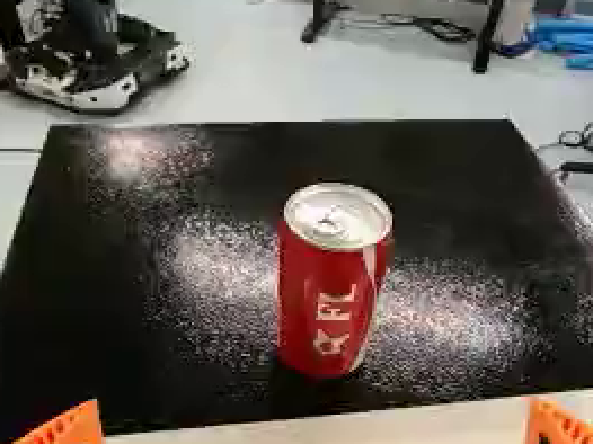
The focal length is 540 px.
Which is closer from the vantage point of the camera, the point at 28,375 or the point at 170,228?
the point at 28,375

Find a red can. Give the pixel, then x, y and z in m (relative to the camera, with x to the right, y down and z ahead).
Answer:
[330,296], at (0.018, 0.040, 0.283)

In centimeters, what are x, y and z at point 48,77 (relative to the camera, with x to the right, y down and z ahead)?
(-93.2, -53.1, 214.3)

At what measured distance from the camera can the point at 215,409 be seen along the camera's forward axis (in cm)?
30.3

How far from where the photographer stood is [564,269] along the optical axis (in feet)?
1.354

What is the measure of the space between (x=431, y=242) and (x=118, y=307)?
0.242 m

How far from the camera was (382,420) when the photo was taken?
0.298 meters

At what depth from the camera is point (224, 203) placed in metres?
0.458

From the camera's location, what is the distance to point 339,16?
3.176 m

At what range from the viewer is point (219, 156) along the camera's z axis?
512 mm

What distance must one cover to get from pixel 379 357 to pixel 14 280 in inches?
10.10

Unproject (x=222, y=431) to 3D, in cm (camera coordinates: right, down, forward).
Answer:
(-4.2, 11.8, 29.0)

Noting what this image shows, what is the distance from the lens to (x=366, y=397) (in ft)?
1.027

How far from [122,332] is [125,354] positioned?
1.9cm

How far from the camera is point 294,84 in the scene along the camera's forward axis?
247.7cm

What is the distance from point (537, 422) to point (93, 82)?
7.266ft

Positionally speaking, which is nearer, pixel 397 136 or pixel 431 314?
pixel 431 314

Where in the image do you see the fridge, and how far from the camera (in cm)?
(467, 217), 45.9 cm
